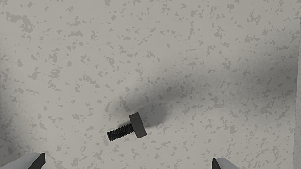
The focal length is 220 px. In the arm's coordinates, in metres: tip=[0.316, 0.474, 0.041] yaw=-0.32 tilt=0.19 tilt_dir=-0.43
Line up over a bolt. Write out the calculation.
Bolt: pixel (129, 128)
Where the gripper would land: (124, 129)
Offset right in the picture ≈ 0.004 m
Offset up in the picture ≈ -0.001 m
Picture right, in the arm's axes = (cos(yaw), sin(yaw)) = (cos(-0.32), sin(-0.32)) = (0.949, -0.315)
Picture up, in the arm's axes = (-sin(yaw), cos(yaw)) = (0.315, 0.949)
Move = offset right * picture right + offset up * picture up = 0.004 * (0.949, -0.315) + (-0.001) * (0.315, 0.949) = (0.003, -0.002) m
New position = tip + move = (0.316, 0.474) + (0.003, -0.002) = (0.319, 0.472) m
Distance to move = sqrt(0.003^2 + (-0.002)^2) = 0.004 m
Lined up to begin with (within 0.02 m)? 0.004 < 0.02, so yes
